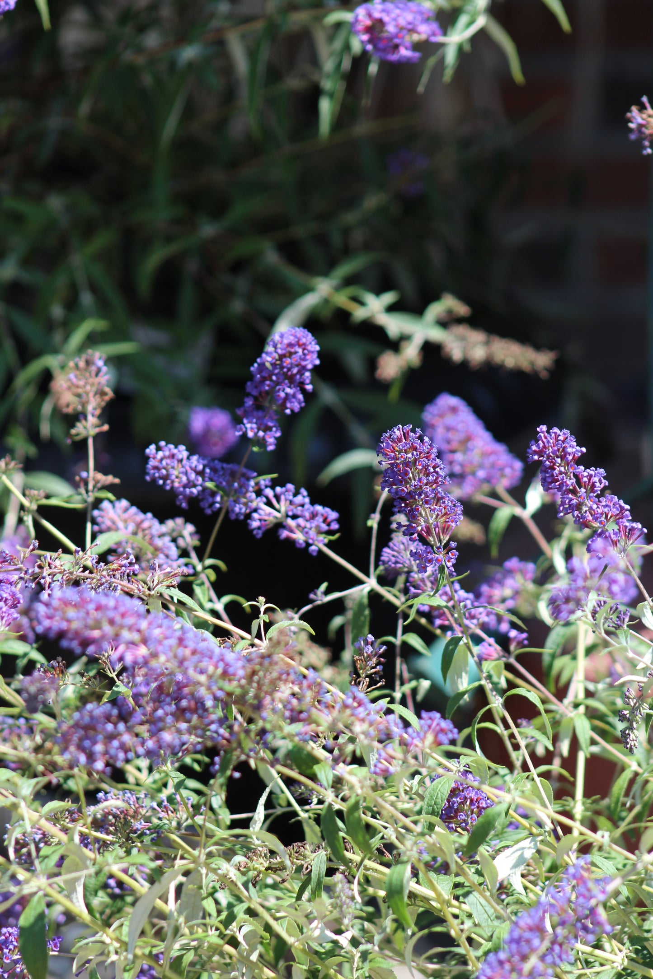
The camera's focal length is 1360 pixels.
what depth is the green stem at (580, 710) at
Approximately 81.2 centimeters.
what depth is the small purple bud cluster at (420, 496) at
Approximately 66.7 centimeters.
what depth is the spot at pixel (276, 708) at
Approximately 61.7 centimeters.
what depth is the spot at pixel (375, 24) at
Approximately 92.7 centimeters.
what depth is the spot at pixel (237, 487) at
Approximately 75.0 centimeters.
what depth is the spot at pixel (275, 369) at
Approximately 74.0 centimeters.
